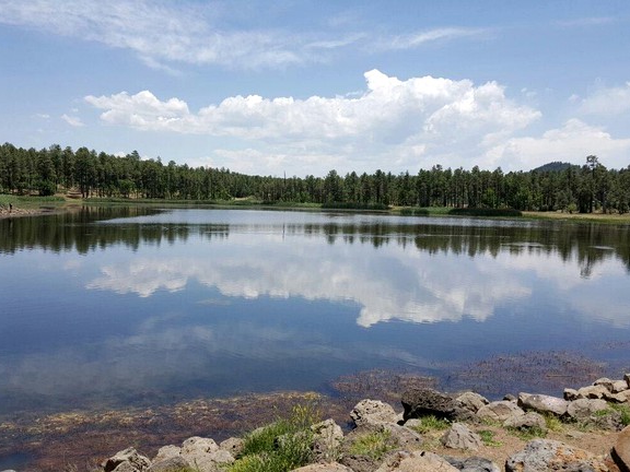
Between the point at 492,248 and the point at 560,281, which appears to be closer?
the point at 560,281

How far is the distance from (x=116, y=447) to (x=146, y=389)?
363cm

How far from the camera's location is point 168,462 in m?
10.2

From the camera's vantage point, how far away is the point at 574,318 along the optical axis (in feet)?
89.5

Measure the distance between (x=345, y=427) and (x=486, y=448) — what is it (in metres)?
4.18

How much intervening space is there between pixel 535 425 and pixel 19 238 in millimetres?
57443

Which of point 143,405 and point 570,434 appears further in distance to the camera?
point 143,405

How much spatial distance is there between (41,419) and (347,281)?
23872 millimetres

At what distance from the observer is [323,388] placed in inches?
660

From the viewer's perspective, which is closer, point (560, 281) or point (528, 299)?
point (528, 299)

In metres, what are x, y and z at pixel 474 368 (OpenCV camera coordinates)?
(5.81, 4.86, 18.94)

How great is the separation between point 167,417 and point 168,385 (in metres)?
2.35

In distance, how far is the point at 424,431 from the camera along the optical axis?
1207 cm

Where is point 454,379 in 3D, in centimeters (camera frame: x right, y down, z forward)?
(479, 494, 1781)

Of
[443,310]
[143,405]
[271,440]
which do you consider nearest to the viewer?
[271,440]

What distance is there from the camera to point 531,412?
12.6 meters

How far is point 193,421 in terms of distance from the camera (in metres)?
14.1

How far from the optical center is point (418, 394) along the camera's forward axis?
1341 cm

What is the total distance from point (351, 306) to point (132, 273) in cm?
1695

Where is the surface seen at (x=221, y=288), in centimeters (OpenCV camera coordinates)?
(-574, 327, 3211)

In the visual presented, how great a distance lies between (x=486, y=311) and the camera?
27961 mm

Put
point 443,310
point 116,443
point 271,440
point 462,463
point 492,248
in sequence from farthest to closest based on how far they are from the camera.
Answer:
1. point 492,248
2. point 443,310
3. point 116,443
4. point 271,440
5. point 462,463

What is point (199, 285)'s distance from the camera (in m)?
33.0
